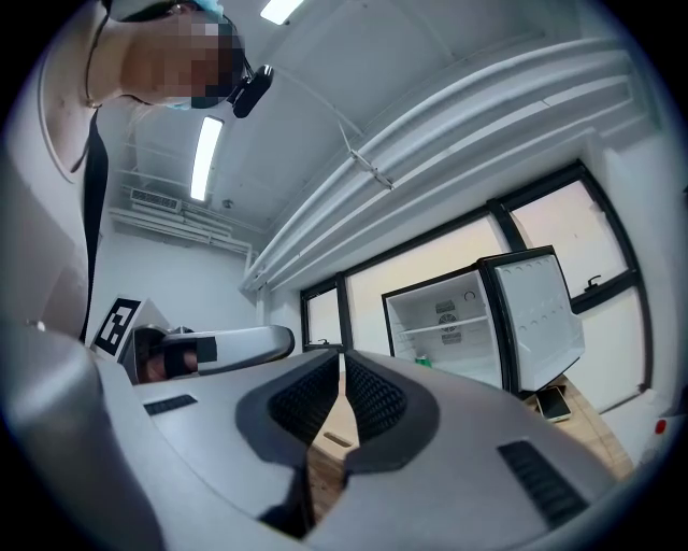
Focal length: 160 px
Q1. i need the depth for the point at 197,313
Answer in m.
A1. 1.973 m

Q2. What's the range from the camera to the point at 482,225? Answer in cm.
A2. 97.4 cm

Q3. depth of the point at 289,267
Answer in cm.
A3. 204.4 cm

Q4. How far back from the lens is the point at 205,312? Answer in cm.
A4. 208.0 cm

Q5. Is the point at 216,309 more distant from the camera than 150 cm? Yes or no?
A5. yes

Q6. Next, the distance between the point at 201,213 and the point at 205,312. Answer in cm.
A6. 172.2 cm

